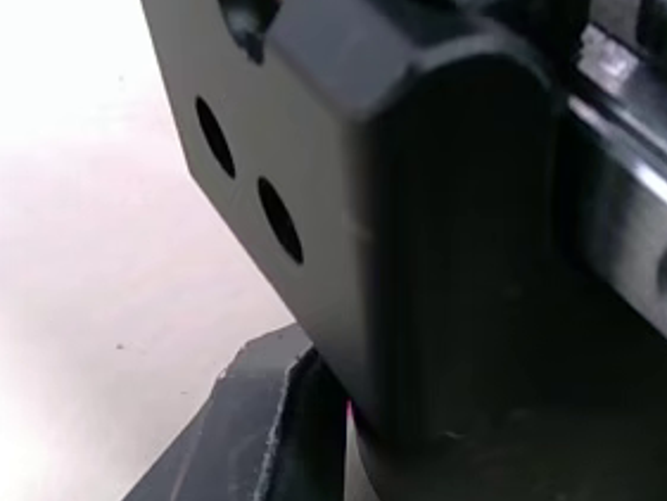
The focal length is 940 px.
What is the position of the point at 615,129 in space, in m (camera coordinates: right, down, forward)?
(0.016, -0.007, 0.052)

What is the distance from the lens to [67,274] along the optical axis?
125 mm

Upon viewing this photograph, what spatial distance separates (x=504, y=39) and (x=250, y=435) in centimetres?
3.6

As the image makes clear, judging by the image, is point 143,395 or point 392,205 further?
point 143,395

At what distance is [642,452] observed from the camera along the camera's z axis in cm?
7.2

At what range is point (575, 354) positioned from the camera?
0.062 m

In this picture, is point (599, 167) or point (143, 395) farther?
point (143, 395)

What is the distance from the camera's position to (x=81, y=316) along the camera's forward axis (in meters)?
0.120

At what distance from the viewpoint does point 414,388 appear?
0.201ft

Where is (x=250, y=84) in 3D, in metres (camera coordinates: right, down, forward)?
(-0.005, -0.011, 0.062)

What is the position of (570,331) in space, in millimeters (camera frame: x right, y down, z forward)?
(16, 5, 61)

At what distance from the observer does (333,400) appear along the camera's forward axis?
0.083 metres

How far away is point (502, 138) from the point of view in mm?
52

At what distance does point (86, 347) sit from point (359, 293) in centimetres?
6.7

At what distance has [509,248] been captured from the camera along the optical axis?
0.057 metres

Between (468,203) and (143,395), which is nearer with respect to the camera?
(468,203)

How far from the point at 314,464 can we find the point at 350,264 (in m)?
0.025

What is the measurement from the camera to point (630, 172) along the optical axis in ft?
0.167

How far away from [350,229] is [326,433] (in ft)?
0.097

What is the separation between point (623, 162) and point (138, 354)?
0.076m

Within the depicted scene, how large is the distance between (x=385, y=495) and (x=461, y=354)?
0.030 metres
